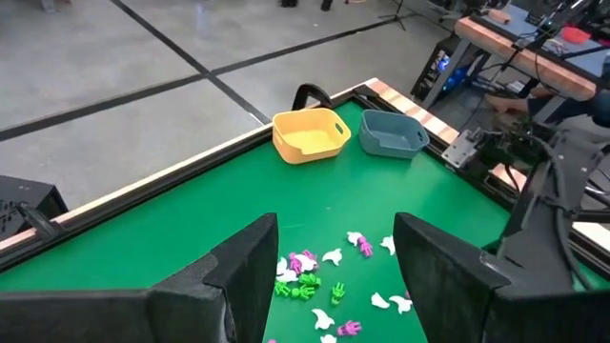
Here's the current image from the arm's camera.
I'm curious how long the yellow bin is. Give it in inches.
It's 6.7 inches long.

i need the depth for the yellow bin
Give it in inches.
I'd estimate 27.9 inches.

